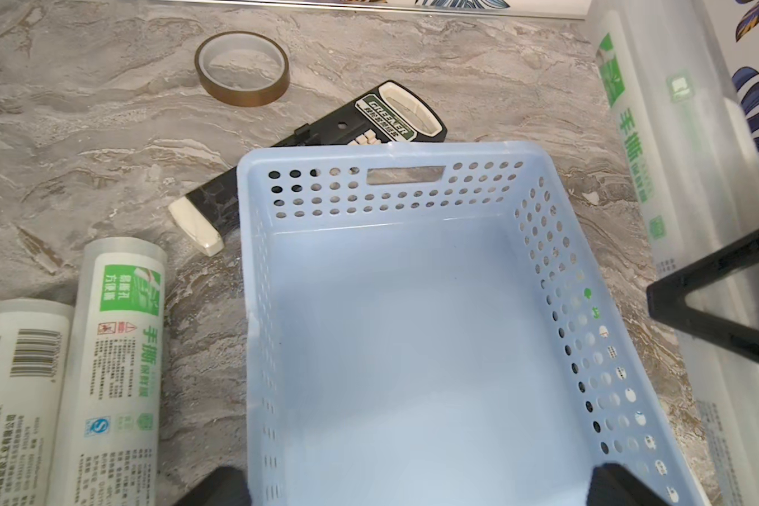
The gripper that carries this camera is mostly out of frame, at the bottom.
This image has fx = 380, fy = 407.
How far does the hand have to reach forward to get level with the green label at (131, 284)? Measure in centimeters. Answer in JSON. -> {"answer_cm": 15.5}
How far apart are the fingertips and the light blue basket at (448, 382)? Measure in centimeters. Answer in JSON. -> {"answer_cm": 21.4}
Would you say the green label at (131, 284) is left or right of the gripper? Answer in JSON. -> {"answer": "left"}
